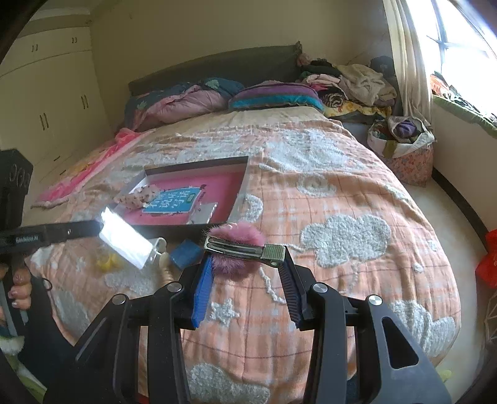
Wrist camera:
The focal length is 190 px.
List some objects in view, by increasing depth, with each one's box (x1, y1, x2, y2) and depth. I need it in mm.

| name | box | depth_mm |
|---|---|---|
| blue square object | [170, 239, 203, 271] | 243 |
| pink blanket | [28, 107, 461, 404] | 278 |
| blue card | [143, 187, 200, 213] | 369 |
| pink box | [109, 156, 248, 241] | 409 |

